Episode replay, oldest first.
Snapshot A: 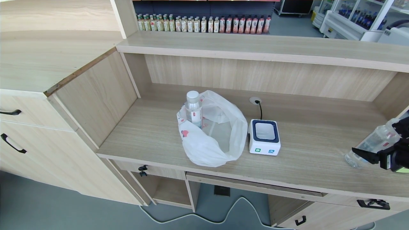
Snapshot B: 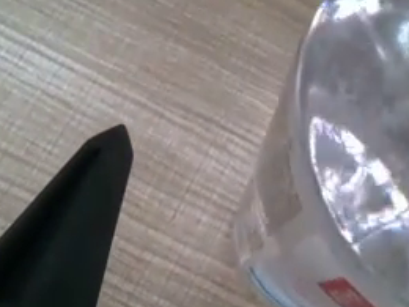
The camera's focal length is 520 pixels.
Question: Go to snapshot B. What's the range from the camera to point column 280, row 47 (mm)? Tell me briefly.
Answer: 229 mm from the camera.

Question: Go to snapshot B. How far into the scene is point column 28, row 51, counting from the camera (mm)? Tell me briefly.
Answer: 231 mm.

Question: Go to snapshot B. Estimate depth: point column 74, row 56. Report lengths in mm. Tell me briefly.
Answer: Somewhere near 230 mm.

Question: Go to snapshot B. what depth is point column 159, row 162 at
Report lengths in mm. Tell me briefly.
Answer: Around 217 mm.

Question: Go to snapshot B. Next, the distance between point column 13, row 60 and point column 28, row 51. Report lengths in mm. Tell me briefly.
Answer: About 7 mm apart.

